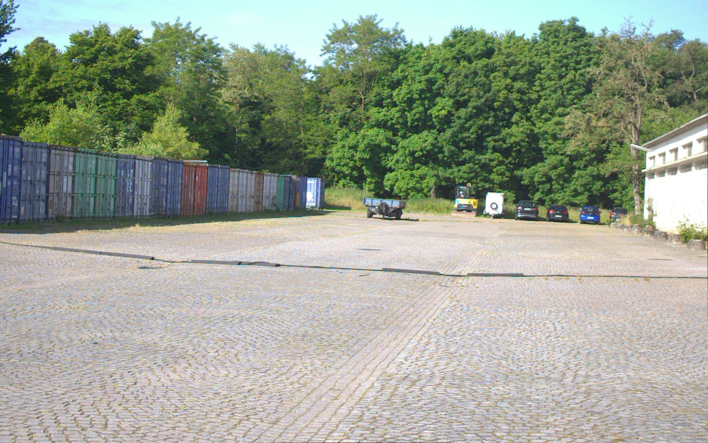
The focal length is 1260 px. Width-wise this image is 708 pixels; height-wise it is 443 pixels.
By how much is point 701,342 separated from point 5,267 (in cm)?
1229

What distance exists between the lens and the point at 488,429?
335 inches

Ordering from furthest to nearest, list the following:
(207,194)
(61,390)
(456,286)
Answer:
1. (207,194)
2. (456,286)
3. (61,390)

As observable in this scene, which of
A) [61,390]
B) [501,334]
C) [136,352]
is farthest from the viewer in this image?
[501,334]

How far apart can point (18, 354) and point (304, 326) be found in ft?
14.5

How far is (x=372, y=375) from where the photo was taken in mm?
11088

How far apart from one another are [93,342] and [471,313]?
6.91 meters

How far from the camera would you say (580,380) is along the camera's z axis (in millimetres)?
10964

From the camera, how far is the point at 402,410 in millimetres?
9244

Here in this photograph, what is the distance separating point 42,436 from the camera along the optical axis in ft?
24.3

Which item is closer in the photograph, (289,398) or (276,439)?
(276,439)

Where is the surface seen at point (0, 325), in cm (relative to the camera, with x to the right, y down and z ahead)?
(-352, 107, 1268)

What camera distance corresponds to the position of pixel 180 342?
12.1 meters

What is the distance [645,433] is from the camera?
8.54 meters

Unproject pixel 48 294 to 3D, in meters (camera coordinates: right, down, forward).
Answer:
(-4.07, 1.03, 16.95)

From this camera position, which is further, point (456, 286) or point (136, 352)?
point (456, 286)

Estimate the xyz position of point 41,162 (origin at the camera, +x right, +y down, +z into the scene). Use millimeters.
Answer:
(-9692, -1702, 39480)

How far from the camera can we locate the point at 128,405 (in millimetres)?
8545

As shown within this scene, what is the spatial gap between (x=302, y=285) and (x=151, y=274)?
9.55 ft

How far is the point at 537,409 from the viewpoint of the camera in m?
9.32

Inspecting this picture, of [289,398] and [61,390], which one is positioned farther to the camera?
[289,398]

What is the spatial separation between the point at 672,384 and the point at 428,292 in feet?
34.7

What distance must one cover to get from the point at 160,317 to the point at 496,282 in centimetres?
1175
